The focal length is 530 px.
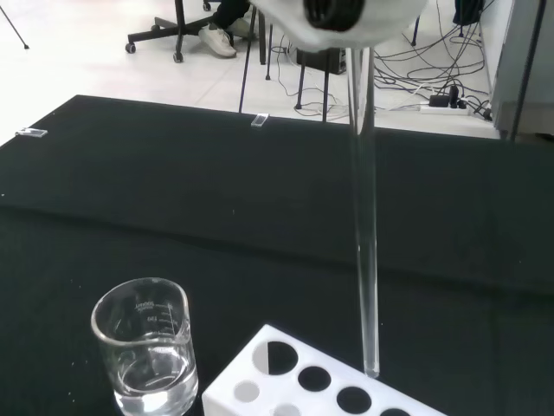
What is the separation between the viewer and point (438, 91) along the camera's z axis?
9.170 ft

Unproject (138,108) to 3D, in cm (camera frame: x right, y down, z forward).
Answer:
(-23.8, -16.8, 89.3)

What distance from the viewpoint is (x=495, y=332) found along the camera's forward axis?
1.602 feet

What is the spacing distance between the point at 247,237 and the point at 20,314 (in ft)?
0.788

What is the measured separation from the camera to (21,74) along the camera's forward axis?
2940mm

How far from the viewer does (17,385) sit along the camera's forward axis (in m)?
0.446

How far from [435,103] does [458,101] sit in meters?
0.118

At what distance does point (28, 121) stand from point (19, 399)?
230.5cm

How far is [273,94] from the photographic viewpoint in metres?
2.725

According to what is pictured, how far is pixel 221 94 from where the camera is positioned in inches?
106.95

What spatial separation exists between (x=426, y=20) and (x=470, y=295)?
3.602m

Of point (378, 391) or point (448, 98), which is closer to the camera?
point (378, 391)

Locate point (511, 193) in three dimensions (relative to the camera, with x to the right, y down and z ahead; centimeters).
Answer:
(29.3, -1.9, 67.4)

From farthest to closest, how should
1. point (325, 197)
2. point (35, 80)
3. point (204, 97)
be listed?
point (35, 80), point (204, 97), point (325, 197)

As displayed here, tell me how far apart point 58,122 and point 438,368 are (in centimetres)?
68.6

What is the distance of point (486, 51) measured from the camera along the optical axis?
10.085 feet

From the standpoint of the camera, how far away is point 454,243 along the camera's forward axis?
23.39 inches

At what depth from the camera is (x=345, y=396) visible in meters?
0.336

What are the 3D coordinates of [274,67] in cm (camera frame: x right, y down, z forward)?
(-2.7, -80.9, 302.4)

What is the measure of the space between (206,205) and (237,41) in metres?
2.885

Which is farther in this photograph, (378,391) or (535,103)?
(535,103)

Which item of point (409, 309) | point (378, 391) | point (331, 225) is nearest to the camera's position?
point (378, 391)
